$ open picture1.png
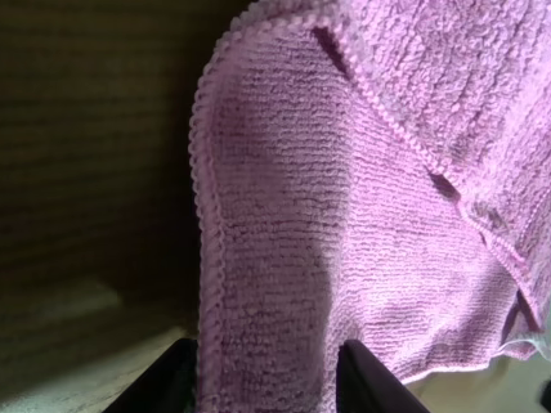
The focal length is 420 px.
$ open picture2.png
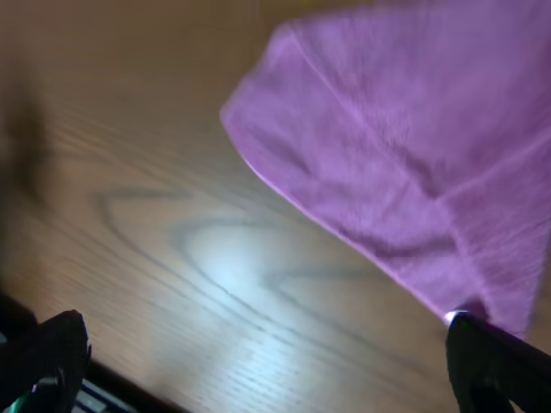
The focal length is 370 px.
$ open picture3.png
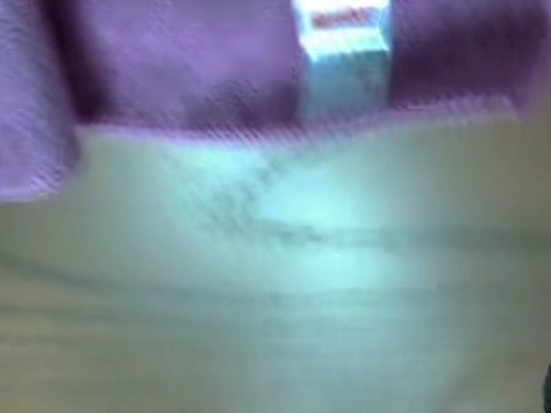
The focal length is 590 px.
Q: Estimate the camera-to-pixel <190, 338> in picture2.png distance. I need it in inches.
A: 13.5 in
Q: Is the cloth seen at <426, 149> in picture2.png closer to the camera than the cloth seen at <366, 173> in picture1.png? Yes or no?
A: No
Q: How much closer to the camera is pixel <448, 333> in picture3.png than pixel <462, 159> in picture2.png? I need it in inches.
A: 3.0 in
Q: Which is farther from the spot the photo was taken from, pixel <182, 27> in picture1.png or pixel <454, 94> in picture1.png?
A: Pixel <454, 94> in picture1.png
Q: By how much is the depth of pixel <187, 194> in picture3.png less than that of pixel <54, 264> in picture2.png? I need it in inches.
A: 8.3 in
